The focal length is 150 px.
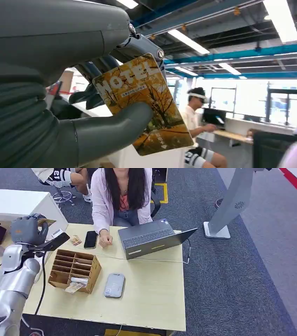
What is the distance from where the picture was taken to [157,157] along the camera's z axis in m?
0.370

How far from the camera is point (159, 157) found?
14.69 inches

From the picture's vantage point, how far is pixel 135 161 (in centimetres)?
33.5
